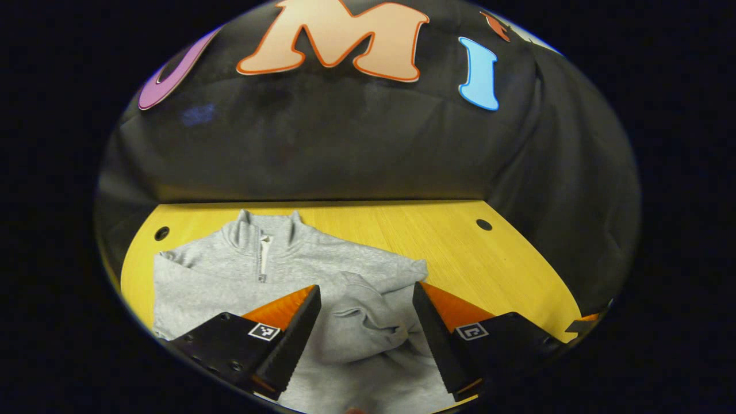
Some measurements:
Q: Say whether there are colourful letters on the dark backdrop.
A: Yes, there are.
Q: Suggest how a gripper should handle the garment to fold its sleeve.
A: Pinch the fabric gently and lift slowly.
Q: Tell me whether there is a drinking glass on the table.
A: No, there isn't one.
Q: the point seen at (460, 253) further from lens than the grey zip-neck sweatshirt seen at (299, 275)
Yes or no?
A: Yes
